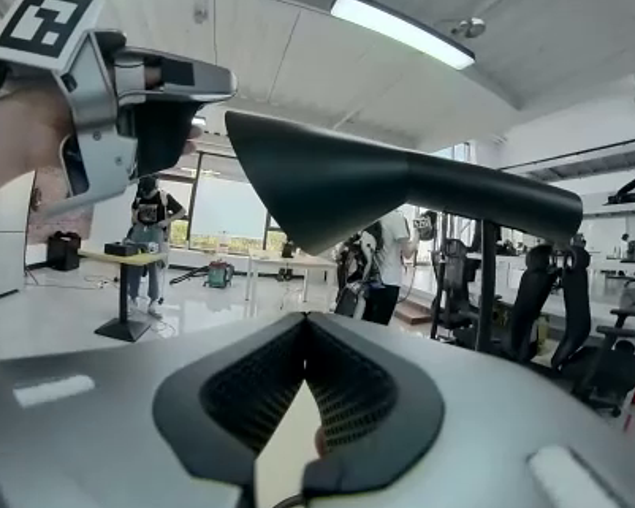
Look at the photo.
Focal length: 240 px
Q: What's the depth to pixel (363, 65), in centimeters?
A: 158.1 cm
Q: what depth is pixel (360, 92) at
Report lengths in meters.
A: 2.006 m
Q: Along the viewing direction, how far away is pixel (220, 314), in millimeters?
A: 2243 mm
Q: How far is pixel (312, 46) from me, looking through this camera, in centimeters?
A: 138.9 cm
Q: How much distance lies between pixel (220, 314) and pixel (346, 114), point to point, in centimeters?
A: 258.5 cm
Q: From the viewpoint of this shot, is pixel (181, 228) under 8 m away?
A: yep
